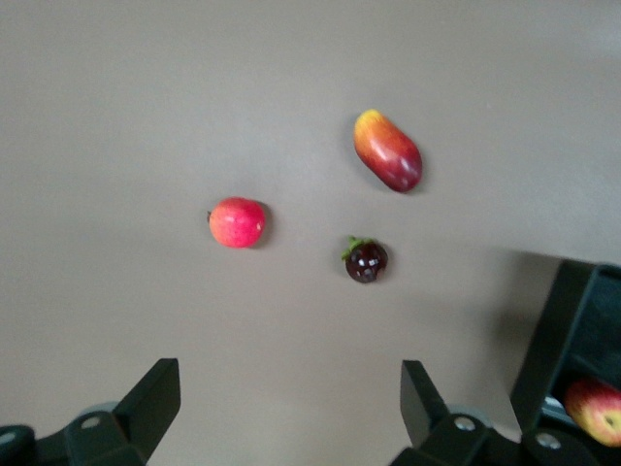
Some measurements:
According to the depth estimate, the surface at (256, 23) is 55.9 cm from the camera.
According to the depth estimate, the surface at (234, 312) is 61.8 cm from the camera.
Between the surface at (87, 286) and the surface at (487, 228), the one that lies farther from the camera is the surface at (87, 286).
